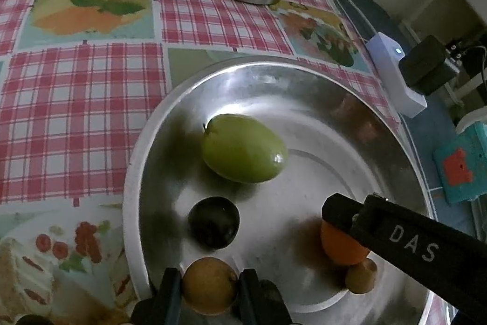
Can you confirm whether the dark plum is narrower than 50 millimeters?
yes
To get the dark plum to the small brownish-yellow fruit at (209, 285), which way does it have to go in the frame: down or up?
down
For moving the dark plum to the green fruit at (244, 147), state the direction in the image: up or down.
up
